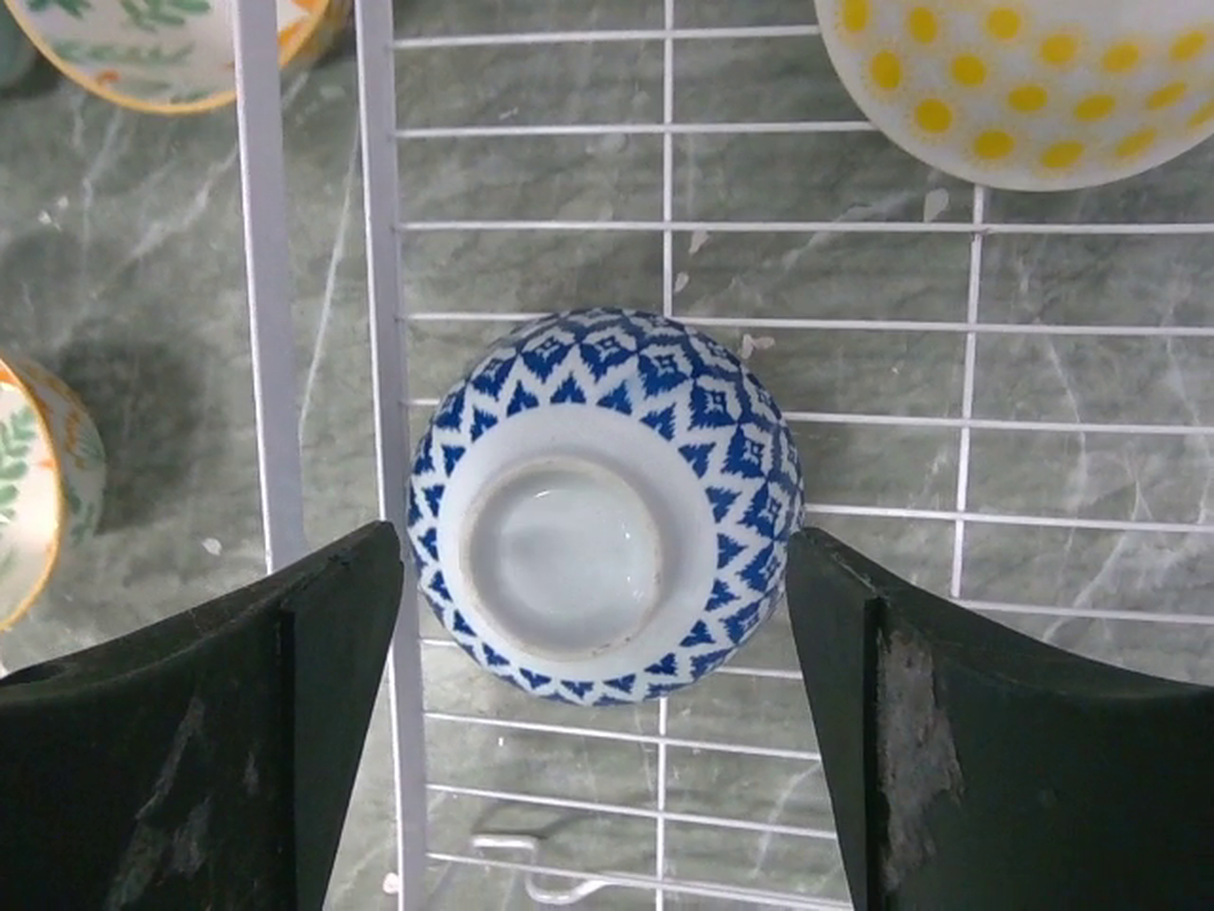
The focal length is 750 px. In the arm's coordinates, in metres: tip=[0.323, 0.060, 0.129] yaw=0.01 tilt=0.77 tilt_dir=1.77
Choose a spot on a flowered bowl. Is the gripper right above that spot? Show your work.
Flowered bowl: at (52, 456)
Going straight down, the gripper lands at: (622, 514)
Offset right in the image ≈ -0.201 m
Offset up in the image ≈ 0.002 m
Image right, in the arm's axes = (cos(yaw), sin(yaw)) = (cos(0.01), sin(0.01)) = (1.000, 0.010)
Image up, in the arm's axes = (-sin(yaw), cos(yaw)) = (-0.010, 1.000)
Move = offset right * image right + offset up * image up = -0.201 * (1.000, 0.010) + 0.002 * (-0.010, 1.000) = (-0.201, 0.000) m
Goal = tip + move = (0.323, 0.060) + (-0.201, 0.000) = (0.122, 0.060) m
Length of the move = sqrt((-0.201)^2 + 0.000^2) = 0.201 m
Lined up (within 0.02 m)? 0.201 >= 0.02, so no
